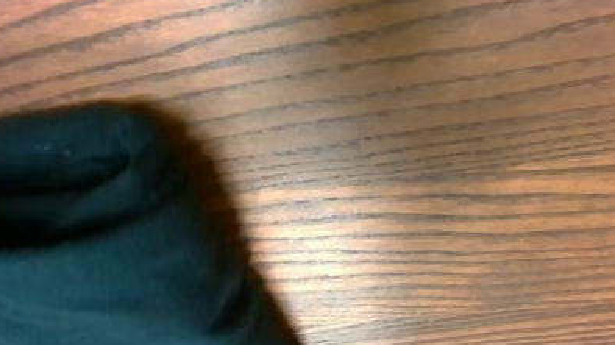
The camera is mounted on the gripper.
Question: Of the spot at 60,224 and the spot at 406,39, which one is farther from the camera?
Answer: spot at 60,224

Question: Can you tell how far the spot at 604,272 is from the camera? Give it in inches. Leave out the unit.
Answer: 7.9

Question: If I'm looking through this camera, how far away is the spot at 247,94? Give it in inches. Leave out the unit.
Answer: 7.0

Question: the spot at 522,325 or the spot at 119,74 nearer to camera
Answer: spot at 119,74

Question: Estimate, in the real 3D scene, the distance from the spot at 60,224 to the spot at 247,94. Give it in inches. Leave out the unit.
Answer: 3.4

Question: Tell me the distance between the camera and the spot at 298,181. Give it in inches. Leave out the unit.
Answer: 7.6

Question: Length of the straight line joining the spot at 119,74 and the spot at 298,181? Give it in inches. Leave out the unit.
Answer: 2.9

